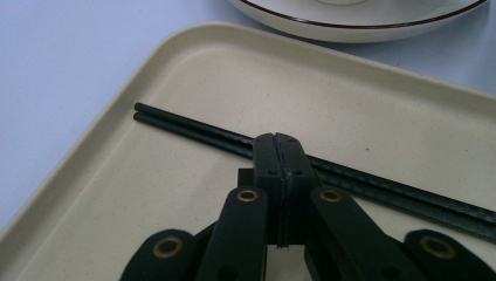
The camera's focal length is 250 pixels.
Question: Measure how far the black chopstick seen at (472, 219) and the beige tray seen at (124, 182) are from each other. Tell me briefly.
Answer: Best guess: 14.4 cm.

